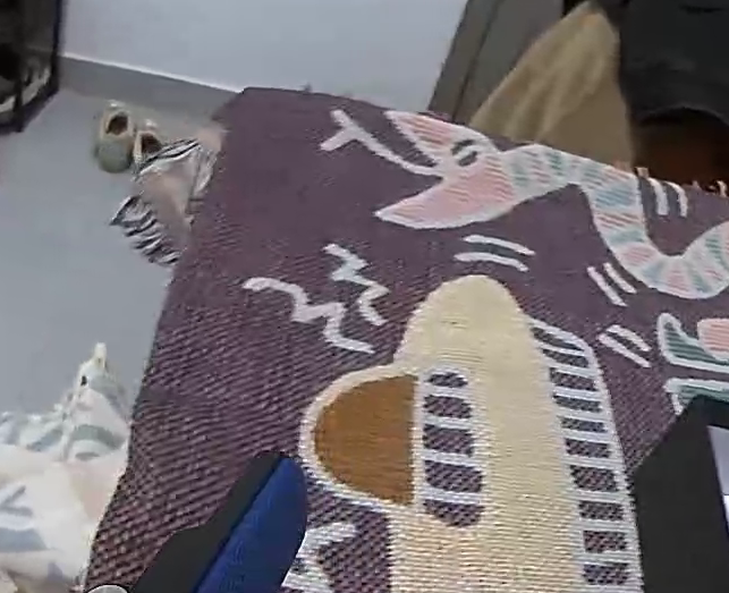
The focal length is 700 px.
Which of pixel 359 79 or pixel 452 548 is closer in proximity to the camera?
pixel 452 548

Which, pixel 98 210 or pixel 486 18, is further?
pixel 486 18

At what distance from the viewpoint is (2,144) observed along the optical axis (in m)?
1.54

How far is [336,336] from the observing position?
317 millimetres

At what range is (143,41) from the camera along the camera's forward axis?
65.97 inches

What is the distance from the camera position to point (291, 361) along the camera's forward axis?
0.30 meters

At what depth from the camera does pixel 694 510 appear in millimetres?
231

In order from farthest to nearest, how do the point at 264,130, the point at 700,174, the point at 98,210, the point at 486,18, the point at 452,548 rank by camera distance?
the point at 486,18 > the point at 98,210 > the point at 700,174 > the point at 264,130 > the point at 452,548

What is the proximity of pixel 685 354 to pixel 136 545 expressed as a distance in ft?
1.00

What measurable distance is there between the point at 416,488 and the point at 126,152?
58.29 inches

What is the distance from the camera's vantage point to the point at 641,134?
611 millimetres

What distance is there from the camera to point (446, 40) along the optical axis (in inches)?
64.95

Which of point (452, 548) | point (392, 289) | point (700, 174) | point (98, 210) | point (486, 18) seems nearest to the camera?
point (452, 548)

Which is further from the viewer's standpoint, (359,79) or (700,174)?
(359,79)

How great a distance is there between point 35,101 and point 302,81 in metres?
0.72

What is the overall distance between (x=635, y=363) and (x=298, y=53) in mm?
1522

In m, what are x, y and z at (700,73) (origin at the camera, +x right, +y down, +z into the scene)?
(0.307, -0.212, 0.575)

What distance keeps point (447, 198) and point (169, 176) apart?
0.562 ft

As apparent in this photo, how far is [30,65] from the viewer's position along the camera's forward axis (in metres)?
1.57

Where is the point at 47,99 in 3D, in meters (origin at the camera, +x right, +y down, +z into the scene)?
(-0.881, -0.501, 1.696)

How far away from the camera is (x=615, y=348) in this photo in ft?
1.17

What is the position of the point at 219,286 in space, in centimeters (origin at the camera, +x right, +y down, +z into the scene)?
(-6.7, -0.4, 31.6)

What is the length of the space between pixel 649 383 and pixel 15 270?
4.202 ft
